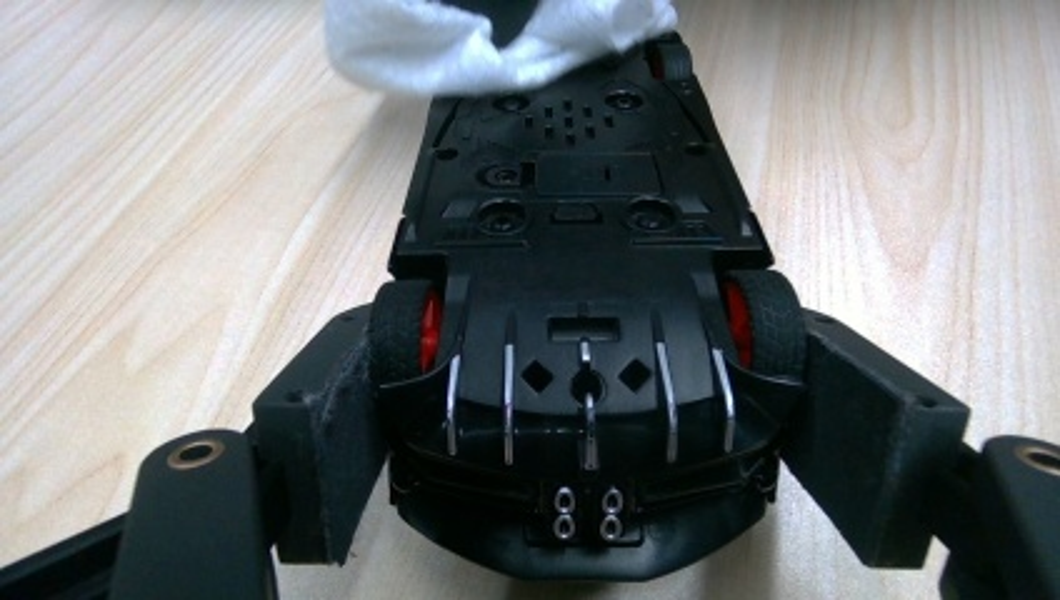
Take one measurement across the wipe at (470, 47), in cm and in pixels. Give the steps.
True size ≈ 7.4 cm
Endpoints: (328, 47), (631, 47)
Size in the image = 631 − 328 = 303 px
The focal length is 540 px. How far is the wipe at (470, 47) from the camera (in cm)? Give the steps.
Distance = focal length × true size ÷ size in the image = 540 × 7.4 ÷ 303 = 13.2 cm
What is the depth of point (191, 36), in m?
0.218
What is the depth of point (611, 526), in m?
0.072
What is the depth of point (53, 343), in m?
0.145
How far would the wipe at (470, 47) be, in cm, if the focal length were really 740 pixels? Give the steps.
Distance = focal length × true size ÷ size in the image = 740 × 7.4 ÷ 303 = 18.1 cm
